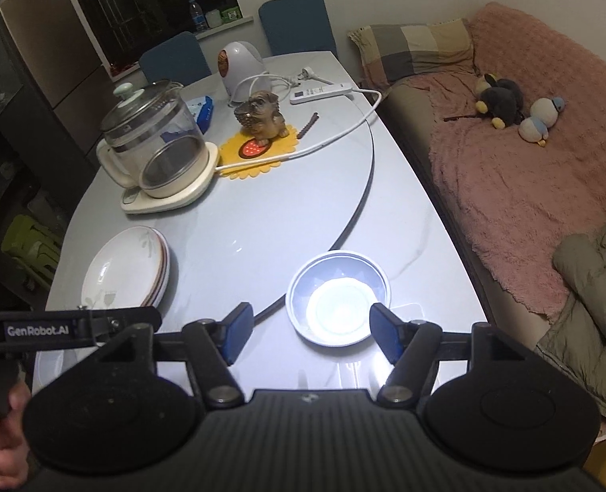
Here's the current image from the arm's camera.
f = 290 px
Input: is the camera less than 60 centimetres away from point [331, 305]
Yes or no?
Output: Yes
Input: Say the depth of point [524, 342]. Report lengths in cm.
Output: 57.7 centimetres
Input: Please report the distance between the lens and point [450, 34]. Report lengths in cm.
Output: 116.7 centimetres
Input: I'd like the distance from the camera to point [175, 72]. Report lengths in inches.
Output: 51.5 inches
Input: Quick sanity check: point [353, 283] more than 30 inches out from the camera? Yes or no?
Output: No
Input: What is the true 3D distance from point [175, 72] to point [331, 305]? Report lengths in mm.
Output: 1583 millimetres
